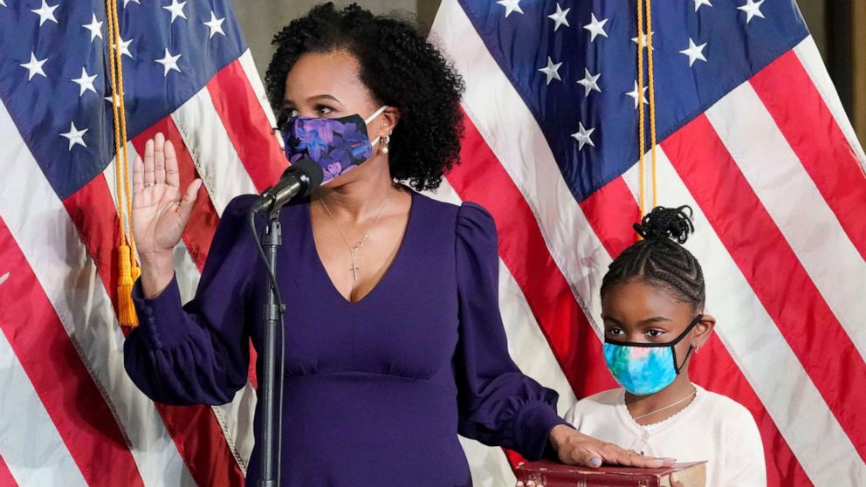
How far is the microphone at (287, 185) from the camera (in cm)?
342.2
